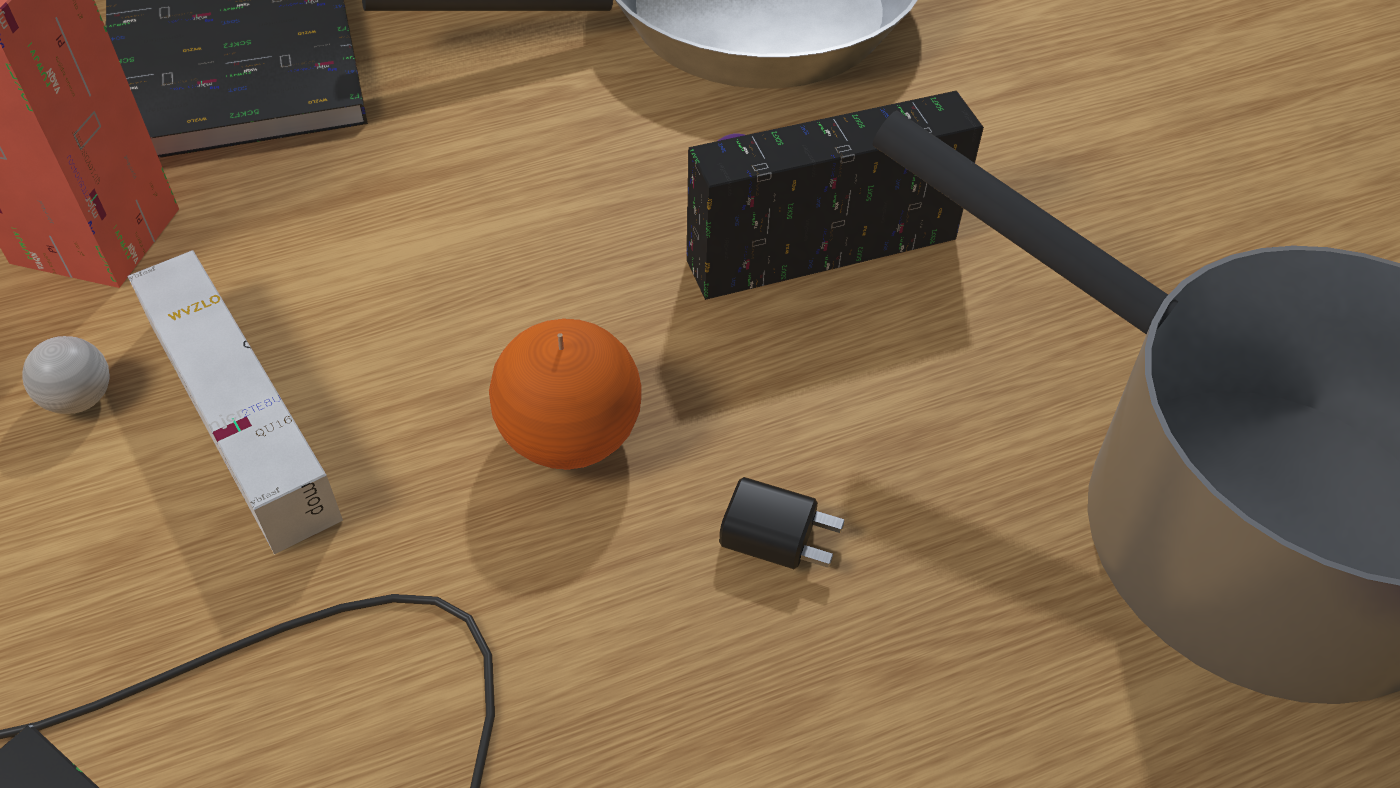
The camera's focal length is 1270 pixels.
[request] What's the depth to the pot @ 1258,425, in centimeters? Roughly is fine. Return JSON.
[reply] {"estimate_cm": 71}
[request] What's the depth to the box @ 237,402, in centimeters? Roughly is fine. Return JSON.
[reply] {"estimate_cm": 66}
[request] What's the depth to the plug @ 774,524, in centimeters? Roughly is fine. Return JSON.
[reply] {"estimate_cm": 64}
